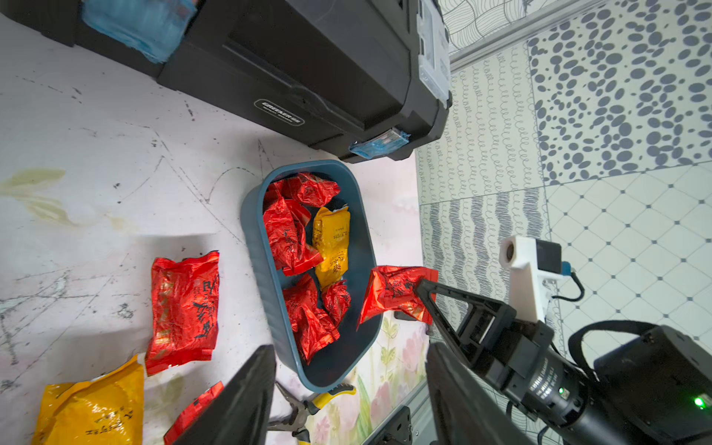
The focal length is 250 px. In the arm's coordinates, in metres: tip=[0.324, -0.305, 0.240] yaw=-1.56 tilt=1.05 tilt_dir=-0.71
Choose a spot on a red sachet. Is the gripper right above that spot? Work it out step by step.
Red sachet: at (186, 282)
Where the gripper would land: (184, 316)
Gap right in the picture ≈ -0.002 m
Gap up in the picture ≈ 0.028 m
Picture right, in the arm's axes = (cos(yaw), sin(yaw)) = (cos(-1.56), sin(-1.56)) = (0.011, -1.000)
Picture up, in the arm's axes = (-sin(yaw), cos(yaw)) = (1.000, 0.011)
Move = gap right * picture right + gap up * picture up = -0.002 * (0.011, -1.000) + 0.028 * (1.000, 0.011) = (0.028, 0.002) m
Target = tip + move = (0.324, -0.305) + (0.028, 0.002) = (0.352, -0.303) m
Length of the move = sqrt(0.028^2 + 0.002^2) = 0.028 m
Lined up (within 0.02 m)? 0.028 >= 0.02, so no
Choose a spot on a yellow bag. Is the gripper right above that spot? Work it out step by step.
Yellow bag: at (92, 413)
Where the gripper would land: (184, 316)
Gap right in the picture ≈ -0.049 m
Gap up in the picture ≈ -0.051 m
Picture right, in the arm's axes = (cos(yaw), sin(yaw)) = (cos(-1.56), sin(-1.56)) = (0.011, -1.000)
Picture up, in the arm's axes = (-sin(yaw), cos(yaw)) = (1.000, 0.011)
Move = gap right * picture right + gap up * picture up = -0.049 * (0.011, -1.000) + (-0.051) * (1.000, 0.011) = (-0.052, 0.048) m
Target = tip + move = (0.324, -0.305) + (-0.052, 0.048) = (0.272, -0.257) m
Length of the move = sqrt((-0.052)^2 + 0.048^2) = 0.071 m
Lined up (within 0.02 m)? 0.071 >= 0.02, so no
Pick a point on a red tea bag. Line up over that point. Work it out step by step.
Red tea bag: at (335, 295)
Where the gripper would land: (184, 316)
Gap right in the picture ≈ 0.165 m
Gap up in the picture ≈ 0.010 m
Picture right, in the arm's axes = (cos(yaw), sin(yaw)) = (cos(-1.56), sin(-1.56)) = (0.011, -1.000)
Picture up, in the arm's axes = (-sin(yaw), cos(yaw)) = (1.000, 0.011)
Move = gap right * picture right + gap up * picture up = 0.165 * (0.011, -1.000) + 0.010 * (1.000, 0.011) = (0.012, -0.165) m
Target = tip + move = (0.324, -0.305) + (0.012, -0.165) = (0.336, -0.470) m
Length of the move = sqrt(0.012^2 + (-0.165)^2) = 0.165 m
Lined up already (within 0.02 m)? 0.165 >= 0.02, so no
